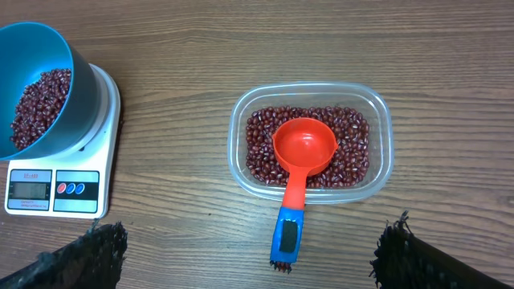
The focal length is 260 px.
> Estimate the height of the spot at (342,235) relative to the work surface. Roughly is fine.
0 millimetres
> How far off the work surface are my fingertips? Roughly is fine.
231 millimetres
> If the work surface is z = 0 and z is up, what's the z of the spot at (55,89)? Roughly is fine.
54 millimetres
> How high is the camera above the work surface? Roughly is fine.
330 millimetres
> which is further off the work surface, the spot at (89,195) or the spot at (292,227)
The spot at (292,227)
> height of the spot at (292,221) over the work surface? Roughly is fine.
89 millimetres
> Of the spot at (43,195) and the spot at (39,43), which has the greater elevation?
The spot at (39,43)
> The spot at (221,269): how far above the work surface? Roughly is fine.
0 millimetres
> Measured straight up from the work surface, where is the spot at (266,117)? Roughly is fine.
44 millimetres
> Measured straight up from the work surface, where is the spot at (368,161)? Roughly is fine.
36 millimetres
